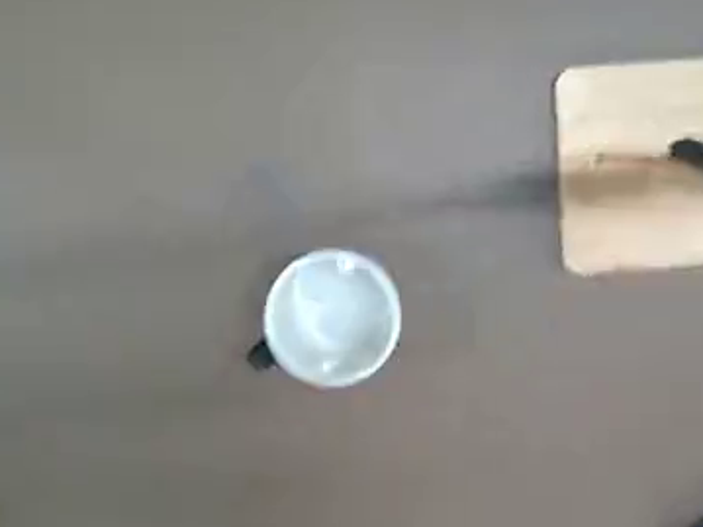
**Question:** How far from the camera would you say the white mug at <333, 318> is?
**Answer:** The estimated depth of the white mug at <333, 318> from the camera is 0.624m.

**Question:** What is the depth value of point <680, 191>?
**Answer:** Point <680, 191> appears at a camera distance of 0.592m.

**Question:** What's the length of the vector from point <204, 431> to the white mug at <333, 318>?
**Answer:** The real-world distance between point <204, 431> and the white mug at <333, 318> is approximately 0.148m.

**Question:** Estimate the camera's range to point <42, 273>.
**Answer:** From the viewpoint of this photo, point <42, 273> is 0.640m away.

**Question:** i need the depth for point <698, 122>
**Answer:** The distance between the lens and point <698, 122> is 0.585m.

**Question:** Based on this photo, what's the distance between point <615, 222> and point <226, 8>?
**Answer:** The direct distance between point <615, 222> and point <226, 8> works out to 0.344m.

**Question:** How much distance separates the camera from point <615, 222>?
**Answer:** From the viewpoint of this photo, point <615, 222> is 0.598m away.

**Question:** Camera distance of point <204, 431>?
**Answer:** The camera sees point <204, 431> at a depth of 0.645m.

